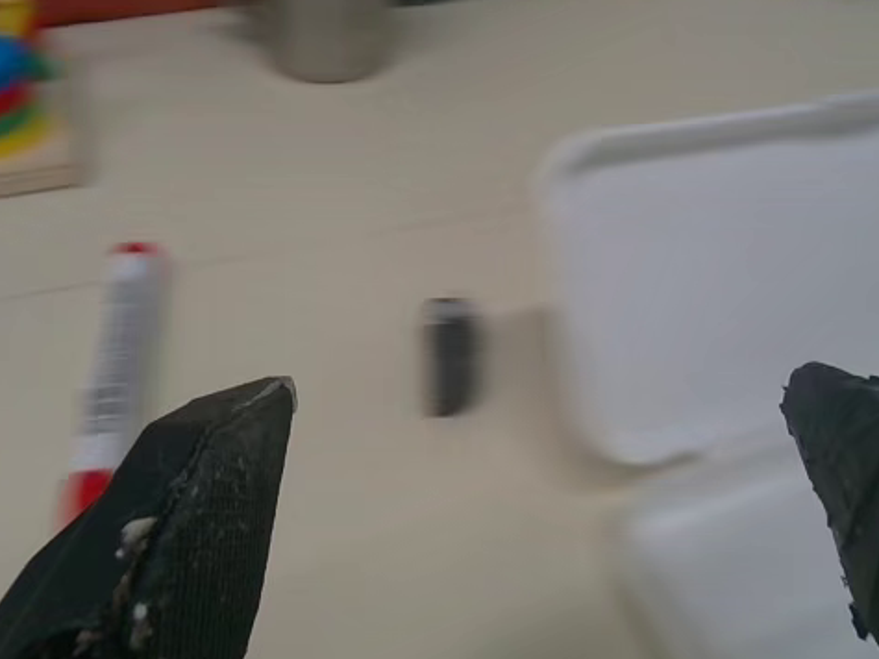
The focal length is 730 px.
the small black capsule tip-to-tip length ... 37 mm
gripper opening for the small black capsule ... 16 mm
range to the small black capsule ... 219 mm
